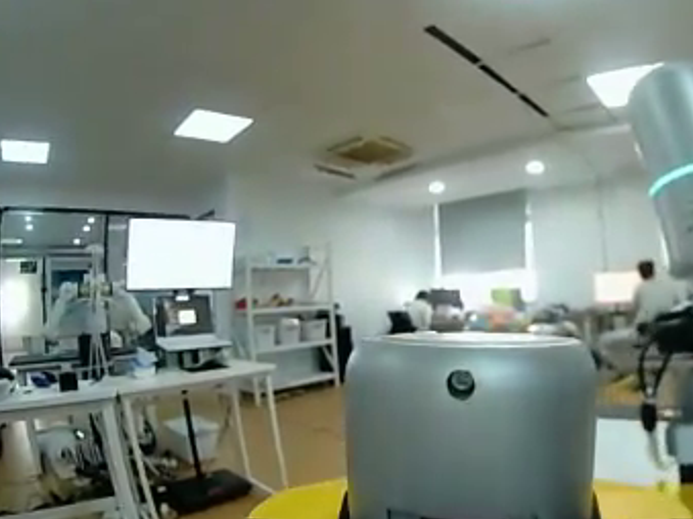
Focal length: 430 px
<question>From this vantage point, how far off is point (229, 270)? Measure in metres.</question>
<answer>2.335 metres</answer>
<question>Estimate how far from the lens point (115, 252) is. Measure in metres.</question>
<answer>4.811 metres</answer>
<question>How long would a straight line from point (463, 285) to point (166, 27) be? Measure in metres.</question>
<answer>4.630 metres</answer>
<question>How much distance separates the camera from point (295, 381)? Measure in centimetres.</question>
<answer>473.0 centimetres</answer>
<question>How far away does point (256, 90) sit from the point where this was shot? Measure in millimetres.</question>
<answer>3170 millimetres</answer>
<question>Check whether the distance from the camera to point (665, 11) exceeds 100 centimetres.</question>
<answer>yes</answer>
